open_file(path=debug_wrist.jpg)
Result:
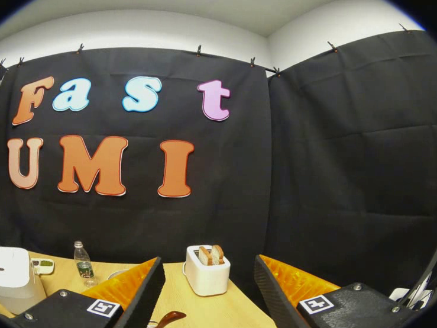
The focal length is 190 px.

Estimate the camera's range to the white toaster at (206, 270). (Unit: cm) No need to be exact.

50

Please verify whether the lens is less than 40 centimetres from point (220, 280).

no

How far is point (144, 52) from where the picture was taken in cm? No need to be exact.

87

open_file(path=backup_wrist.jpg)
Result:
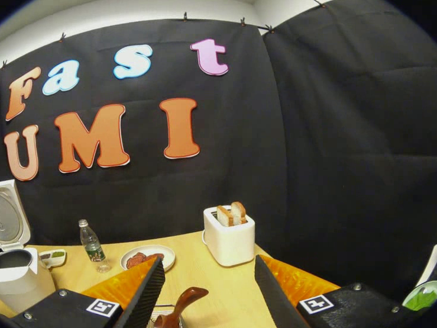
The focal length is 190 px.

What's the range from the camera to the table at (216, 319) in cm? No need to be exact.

28

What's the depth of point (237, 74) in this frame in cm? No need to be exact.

90

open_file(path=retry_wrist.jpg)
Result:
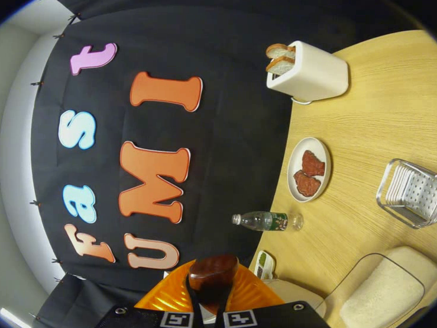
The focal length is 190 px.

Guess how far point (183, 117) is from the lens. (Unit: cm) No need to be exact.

72

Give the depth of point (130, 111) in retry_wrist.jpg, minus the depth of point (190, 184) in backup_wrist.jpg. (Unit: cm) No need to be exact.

-15

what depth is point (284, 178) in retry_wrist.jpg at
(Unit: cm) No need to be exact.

72

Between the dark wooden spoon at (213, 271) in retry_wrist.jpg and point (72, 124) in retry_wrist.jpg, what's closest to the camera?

dark wooden spoon at (213, 271) in retry_wrist.jpg

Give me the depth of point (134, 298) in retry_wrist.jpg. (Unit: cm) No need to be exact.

81

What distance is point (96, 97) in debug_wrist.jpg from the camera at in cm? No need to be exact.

76

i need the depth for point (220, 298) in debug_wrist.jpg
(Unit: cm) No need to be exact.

49

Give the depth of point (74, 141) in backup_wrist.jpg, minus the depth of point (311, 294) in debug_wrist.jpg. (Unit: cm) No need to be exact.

58

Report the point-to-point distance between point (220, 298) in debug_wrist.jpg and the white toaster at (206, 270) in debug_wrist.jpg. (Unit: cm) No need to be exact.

14

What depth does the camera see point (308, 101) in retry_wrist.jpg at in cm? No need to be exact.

56

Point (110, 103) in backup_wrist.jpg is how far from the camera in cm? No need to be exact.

71

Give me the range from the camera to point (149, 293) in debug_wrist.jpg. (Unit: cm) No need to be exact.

9

